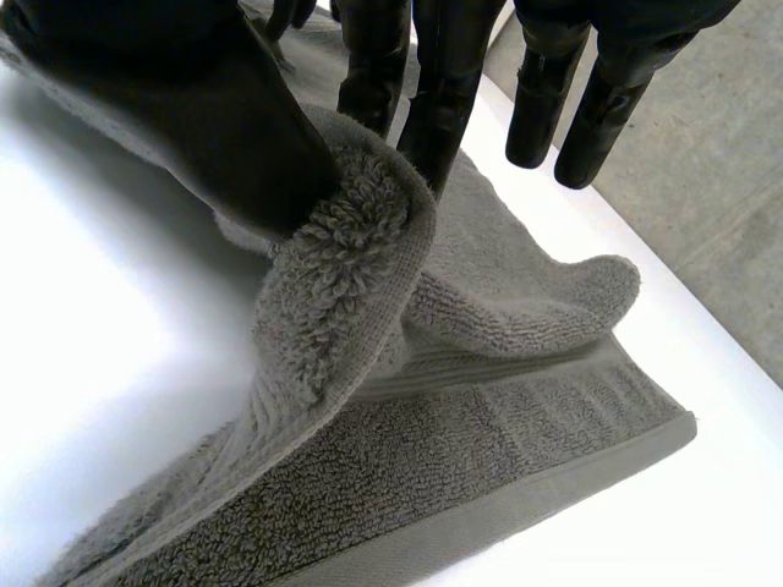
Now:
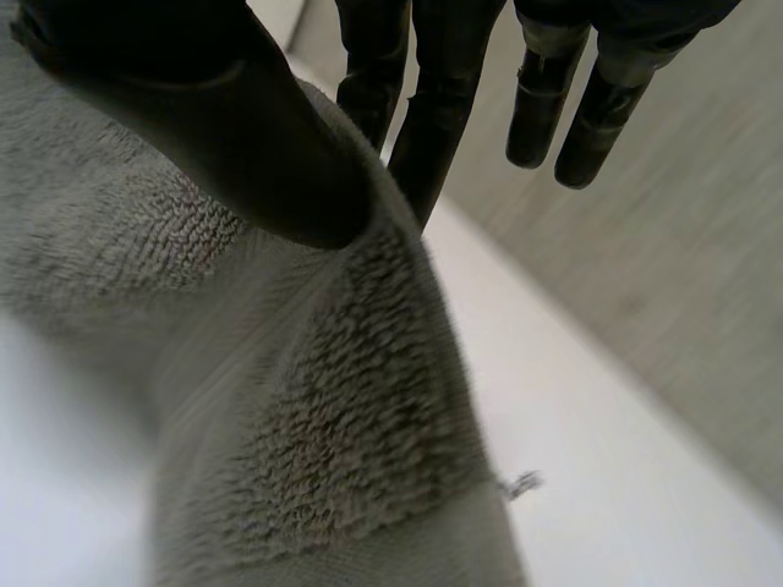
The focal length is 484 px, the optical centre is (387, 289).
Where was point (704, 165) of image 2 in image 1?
out of view
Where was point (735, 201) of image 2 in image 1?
out of view
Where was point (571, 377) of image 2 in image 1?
[782, 432]
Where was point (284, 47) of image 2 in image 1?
hidden
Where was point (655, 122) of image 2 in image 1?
out of view
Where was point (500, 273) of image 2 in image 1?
[695, 308]
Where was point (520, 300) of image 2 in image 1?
[718, 339]
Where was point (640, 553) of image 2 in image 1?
out of view
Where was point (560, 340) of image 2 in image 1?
[765, 390]
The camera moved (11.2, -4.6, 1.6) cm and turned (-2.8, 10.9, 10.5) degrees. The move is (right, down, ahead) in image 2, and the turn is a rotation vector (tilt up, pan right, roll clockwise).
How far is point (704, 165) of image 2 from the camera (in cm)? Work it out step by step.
Same point in image 1: out of view, so can't triangulate
Depth by eye ≈ 51.6 cm
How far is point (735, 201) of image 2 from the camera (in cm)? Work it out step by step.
Same point in image 1: out of view, so can't triangulate
Depth by eye ≈ 50.0 cm
